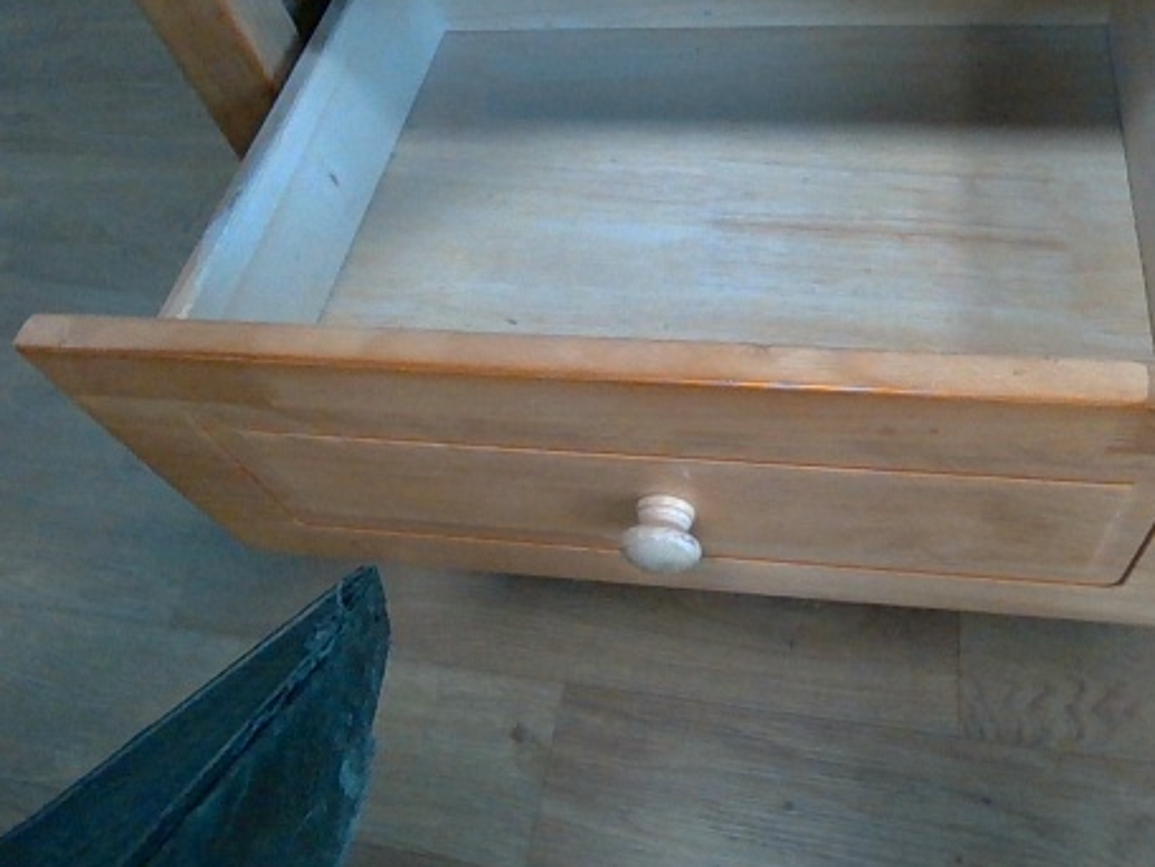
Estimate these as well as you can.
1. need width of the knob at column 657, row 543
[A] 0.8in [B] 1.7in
A
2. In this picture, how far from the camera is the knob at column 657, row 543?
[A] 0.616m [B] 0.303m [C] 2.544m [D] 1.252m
B
